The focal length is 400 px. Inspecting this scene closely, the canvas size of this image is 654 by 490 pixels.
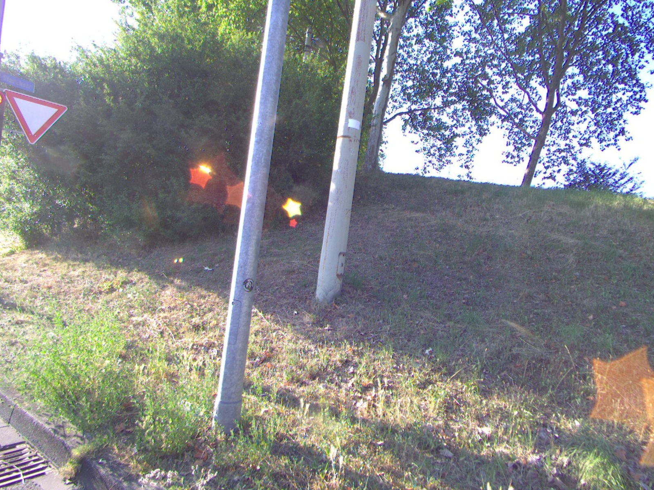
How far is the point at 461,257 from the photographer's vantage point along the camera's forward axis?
7183 millimetres

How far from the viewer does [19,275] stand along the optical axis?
26.5 ft

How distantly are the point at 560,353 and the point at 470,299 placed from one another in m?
1.61

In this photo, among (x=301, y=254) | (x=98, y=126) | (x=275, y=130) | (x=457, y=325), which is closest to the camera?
(x=275, y=130)

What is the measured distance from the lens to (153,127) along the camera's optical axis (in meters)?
8.69

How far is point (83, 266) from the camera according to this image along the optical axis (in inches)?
332

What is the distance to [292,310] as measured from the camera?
219 inches

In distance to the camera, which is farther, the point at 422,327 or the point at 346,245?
the point at 346,245

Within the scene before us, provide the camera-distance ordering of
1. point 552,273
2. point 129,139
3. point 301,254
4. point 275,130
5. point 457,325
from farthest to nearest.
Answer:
point 129,139 > point 301,254 > point 552,273 > point 457,325 > point 275,130

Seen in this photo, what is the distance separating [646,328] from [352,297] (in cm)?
365

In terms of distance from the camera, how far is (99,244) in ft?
32.7

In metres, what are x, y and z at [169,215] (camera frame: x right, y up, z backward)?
(-3.19, 0.58, -8.44)

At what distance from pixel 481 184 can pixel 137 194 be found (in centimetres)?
944

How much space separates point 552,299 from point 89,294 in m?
7.20

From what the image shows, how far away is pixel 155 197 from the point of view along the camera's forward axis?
31.0ft

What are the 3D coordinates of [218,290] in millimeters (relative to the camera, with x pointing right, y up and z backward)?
(-1695, -689, -6482)

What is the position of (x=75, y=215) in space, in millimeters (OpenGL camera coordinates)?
(-6195, 693, -10417)

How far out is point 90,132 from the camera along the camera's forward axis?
8993mm

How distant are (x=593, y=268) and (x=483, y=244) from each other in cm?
187

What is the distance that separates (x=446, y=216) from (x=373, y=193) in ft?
9.98

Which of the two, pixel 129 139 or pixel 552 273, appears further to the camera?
pixel 129 139

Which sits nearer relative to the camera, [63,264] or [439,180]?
[63,264]

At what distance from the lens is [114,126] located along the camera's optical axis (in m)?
8.58
